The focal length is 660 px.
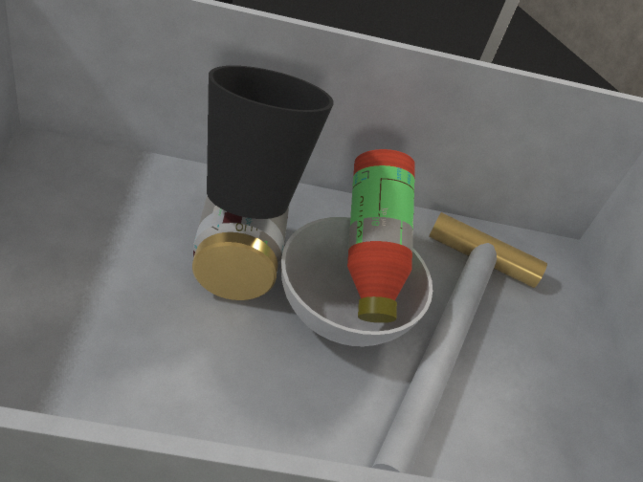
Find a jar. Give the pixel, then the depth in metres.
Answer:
(237, 252), 0.498 metres

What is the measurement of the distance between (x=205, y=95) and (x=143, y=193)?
0.108m

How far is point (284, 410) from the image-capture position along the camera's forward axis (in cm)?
48.2

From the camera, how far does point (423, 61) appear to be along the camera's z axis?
1.863 feet

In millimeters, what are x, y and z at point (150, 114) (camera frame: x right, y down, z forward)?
(-162, -120, 619)

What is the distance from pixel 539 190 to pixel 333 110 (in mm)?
224

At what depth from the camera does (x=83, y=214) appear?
57.2 cm

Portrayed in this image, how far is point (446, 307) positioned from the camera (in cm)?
57.0

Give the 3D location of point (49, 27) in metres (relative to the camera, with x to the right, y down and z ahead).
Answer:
(-0.235, -0.185, 0.561)

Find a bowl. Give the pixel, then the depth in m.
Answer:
[336, 290], 0.570 m

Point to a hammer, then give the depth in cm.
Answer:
(451,334), 53.6 cm

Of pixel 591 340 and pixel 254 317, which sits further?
pixel 591 340

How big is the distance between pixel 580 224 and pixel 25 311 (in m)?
0.535

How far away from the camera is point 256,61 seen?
22.63 inches

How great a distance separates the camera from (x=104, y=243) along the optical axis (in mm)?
555

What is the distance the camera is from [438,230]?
0.635m

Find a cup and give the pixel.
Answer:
[260, 138]

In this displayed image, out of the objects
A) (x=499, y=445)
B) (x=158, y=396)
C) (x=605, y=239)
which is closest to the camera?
(x=158, y=396)

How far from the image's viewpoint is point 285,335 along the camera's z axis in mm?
530

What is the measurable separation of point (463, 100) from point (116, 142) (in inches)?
13.21
